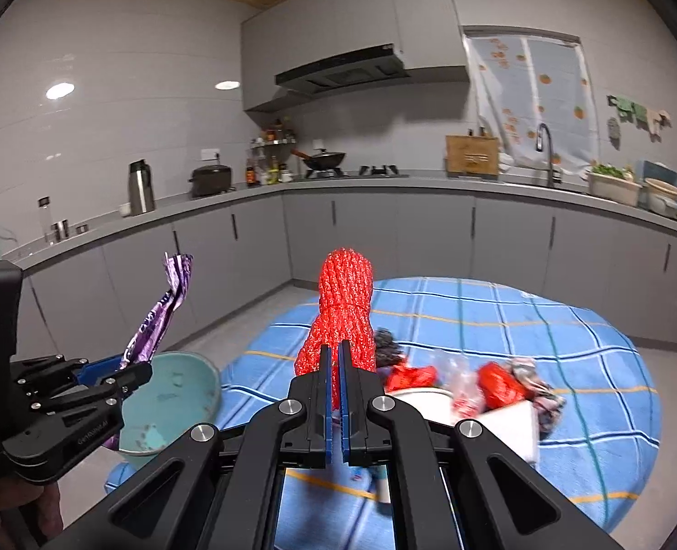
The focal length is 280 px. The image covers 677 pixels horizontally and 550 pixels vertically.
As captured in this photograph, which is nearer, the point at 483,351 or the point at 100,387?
the point at 100,387

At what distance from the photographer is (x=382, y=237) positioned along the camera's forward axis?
1.594m

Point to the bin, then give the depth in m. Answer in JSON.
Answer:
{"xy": [169, 401], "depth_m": 0.409}

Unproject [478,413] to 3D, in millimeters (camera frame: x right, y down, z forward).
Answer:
(132, 128, 218)

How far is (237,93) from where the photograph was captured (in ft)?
6.291

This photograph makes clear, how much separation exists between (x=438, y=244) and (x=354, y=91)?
140.4cm

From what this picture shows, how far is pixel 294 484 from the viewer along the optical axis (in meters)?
0.188

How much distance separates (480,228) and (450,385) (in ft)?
4.082

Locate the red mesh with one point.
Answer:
[343, 319]

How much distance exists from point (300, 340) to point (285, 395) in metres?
0.112

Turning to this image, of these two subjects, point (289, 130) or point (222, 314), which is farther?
point (289, 130)

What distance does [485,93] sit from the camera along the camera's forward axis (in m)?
1.424

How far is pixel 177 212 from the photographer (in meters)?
1.199

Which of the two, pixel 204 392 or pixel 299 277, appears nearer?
pixel 204 392

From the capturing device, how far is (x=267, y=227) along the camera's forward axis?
1.789m

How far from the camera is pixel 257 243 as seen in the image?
173.2 centimetres

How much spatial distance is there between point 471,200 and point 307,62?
4.884 feet

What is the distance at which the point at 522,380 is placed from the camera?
236 millimetres

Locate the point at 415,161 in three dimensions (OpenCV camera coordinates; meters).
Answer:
(0.553, -0.806, 1.842)
